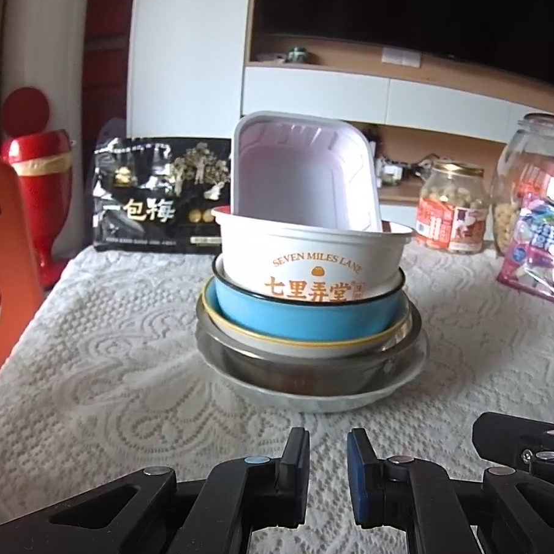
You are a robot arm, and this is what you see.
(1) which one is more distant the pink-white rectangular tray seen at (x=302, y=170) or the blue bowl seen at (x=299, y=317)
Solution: Farther: the pink-white rectangular tray
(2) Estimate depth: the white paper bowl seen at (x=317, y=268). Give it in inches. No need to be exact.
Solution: That's 11in.
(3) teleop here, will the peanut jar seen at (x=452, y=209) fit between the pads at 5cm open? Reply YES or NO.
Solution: NO
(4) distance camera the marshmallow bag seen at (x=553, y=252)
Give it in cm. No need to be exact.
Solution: About 57cm.
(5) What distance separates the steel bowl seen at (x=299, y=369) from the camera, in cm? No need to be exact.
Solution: Around 29cm.
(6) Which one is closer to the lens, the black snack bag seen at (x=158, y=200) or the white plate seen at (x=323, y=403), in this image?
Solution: The white plate is closer.
